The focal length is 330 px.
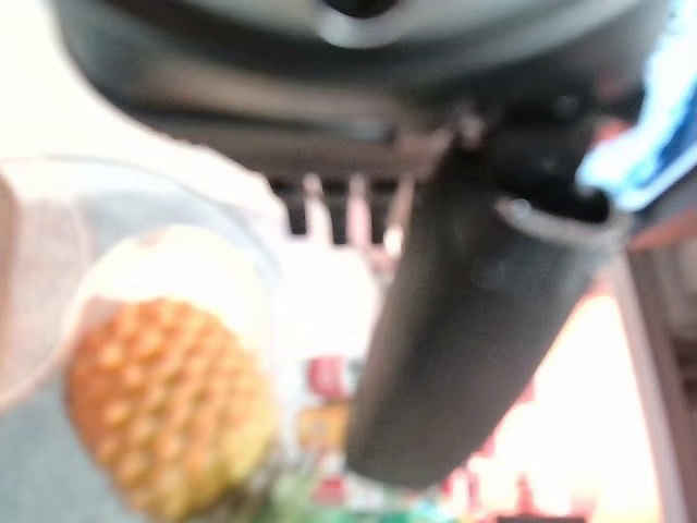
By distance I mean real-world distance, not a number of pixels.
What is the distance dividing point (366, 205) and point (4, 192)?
188mm

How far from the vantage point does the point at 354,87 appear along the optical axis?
0.046m

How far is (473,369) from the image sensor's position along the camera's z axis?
0.219 feet

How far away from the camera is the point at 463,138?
53mm

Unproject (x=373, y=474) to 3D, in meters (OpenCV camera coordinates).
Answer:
(0.003, 0.067, 0.111)

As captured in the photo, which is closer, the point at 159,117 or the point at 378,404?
the point at 159,117

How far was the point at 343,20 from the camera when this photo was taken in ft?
0.131

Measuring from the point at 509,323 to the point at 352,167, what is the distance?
4.2 centimetres

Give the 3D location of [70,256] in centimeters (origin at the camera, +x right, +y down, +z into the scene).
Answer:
(-17.4, -1.1, 19.5)

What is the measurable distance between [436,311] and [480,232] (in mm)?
18

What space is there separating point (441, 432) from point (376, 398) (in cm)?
1.9

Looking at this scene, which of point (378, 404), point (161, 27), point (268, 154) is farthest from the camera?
point (378, 404)

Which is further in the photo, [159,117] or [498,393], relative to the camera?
[498,393]

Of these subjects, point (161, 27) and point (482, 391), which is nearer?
point (161, 27)

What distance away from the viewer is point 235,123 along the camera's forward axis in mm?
52

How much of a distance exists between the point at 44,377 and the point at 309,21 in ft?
0.749

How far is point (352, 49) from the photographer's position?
42 millimetres

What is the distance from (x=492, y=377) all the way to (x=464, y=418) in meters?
0.018

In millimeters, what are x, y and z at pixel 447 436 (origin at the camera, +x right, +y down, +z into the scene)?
(21, 42, 86)

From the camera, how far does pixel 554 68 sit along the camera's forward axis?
4.3cm

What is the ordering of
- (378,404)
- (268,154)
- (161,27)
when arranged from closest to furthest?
(161,27) < (268,154) < (378,404)

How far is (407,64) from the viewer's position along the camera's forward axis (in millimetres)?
43

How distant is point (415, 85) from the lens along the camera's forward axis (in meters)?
0.046
